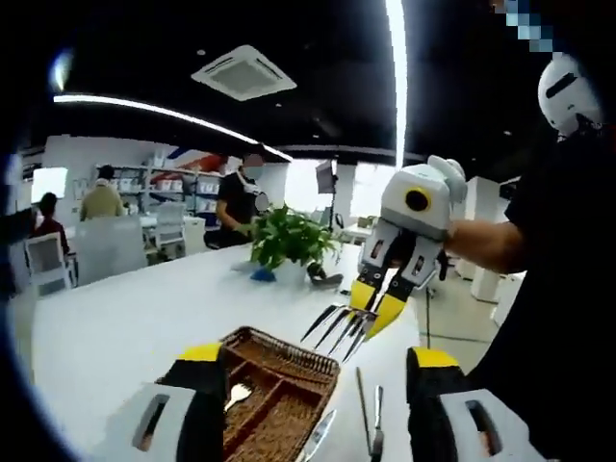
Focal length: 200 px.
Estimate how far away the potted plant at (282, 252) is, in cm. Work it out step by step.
Physical size ≈ 25.8 cm
Edge pixels: (269, 271), (308, 218)
Apparent size = √((308 - 269)² + (271 - 218)²) = 66 px
Distance = focal length · physical size / apparent size = 200 · 25.8 / 66 = 78.2 cm
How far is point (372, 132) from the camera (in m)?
3.649
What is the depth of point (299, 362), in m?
0.406
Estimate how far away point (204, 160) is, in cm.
473.1
